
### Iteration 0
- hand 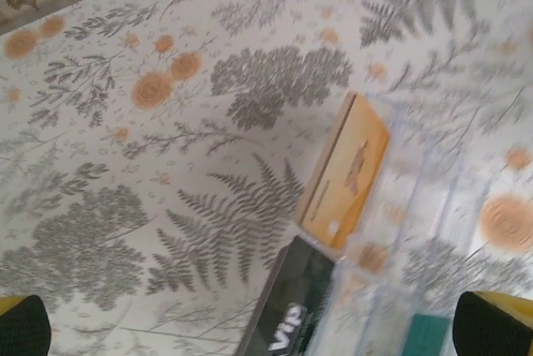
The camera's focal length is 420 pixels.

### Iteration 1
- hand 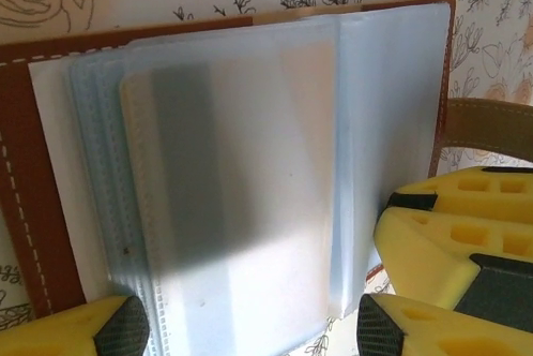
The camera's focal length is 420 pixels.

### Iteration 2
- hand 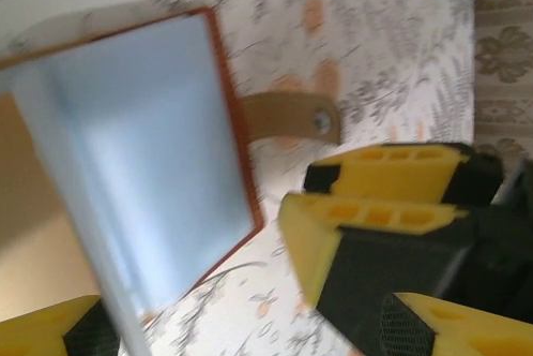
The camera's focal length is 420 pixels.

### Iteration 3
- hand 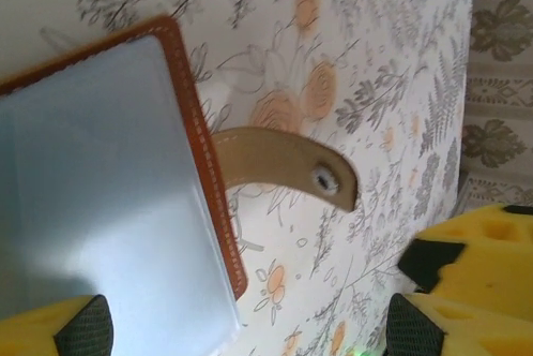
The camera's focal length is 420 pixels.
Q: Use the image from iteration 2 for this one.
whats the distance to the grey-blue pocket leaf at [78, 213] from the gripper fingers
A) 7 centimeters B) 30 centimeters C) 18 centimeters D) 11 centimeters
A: A
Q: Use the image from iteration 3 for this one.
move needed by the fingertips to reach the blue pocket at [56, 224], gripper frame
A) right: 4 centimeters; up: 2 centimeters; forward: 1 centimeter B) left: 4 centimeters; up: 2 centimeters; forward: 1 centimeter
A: B
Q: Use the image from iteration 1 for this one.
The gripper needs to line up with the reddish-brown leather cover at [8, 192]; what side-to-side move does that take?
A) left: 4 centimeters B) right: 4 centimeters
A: A
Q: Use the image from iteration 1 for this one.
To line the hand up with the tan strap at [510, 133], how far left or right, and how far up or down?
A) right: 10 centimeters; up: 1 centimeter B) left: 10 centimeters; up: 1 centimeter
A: A
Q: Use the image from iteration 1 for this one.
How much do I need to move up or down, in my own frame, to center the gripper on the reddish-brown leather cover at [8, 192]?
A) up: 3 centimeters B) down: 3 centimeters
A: A
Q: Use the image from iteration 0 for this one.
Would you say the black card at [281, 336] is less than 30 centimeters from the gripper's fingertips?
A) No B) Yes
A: B
